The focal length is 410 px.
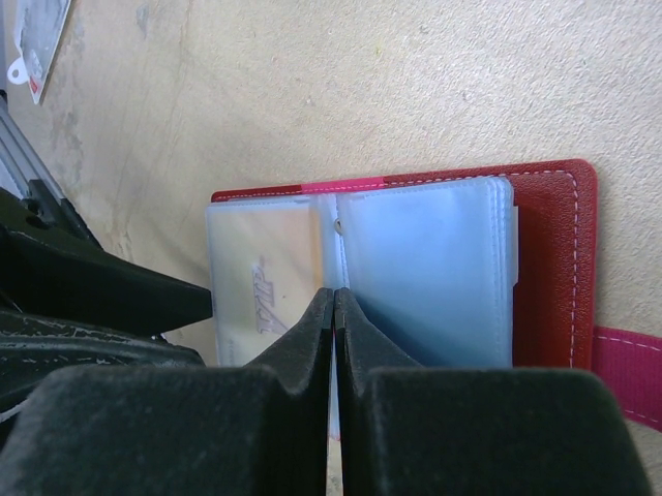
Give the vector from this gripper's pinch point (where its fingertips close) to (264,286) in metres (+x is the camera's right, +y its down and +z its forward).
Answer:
(-0.029, -0.002, 0.017)

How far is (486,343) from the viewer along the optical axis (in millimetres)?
100

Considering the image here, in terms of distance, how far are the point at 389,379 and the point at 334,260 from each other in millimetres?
114

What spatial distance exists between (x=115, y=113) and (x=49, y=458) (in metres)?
0.299

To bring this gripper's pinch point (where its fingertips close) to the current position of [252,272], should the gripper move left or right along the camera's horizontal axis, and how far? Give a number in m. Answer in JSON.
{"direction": "left", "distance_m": 0.034}

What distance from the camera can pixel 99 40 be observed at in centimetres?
27.5

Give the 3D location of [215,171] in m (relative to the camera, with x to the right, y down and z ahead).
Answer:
(-0.061, -0.041, 0.203)

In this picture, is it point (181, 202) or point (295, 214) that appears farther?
point (181, 202)

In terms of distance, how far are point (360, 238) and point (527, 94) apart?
62 millimetres

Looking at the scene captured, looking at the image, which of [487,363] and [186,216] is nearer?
[487,363]

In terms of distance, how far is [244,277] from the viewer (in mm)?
171

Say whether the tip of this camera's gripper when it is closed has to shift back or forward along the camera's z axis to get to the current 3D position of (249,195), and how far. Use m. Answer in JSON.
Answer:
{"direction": "forward", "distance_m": 0.036}

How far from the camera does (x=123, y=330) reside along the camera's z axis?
0.594ft

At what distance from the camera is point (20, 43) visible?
1.235 feet

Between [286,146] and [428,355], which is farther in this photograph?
[286,146]

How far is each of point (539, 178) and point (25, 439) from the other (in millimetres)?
108

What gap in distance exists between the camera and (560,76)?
97mm

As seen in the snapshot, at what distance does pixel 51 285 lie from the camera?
0.165m

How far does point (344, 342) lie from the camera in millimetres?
95

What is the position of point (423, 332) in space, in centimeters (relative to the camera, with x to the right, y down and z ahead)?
(2.4, 2.2, 11.5)

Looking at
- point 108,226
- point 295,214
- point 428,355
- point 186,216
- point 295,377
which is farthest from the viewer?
point 108,226

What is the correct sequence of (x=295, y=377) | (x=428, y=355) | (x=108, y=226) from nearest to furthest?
(x=295, y=377) < (x=428, y=355) < (x=108, y=226)

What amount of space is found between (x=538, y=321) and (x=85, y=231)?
364 mm

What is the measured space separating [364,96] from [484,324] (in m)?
0.084

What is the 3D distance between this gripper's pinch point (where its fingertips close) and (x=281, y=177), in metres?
0.056

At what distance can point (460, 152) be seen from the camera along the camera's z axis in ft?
0.383

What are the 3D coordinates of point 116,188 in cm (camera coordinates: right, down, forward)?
(-16.0, -4.7, 29.2)
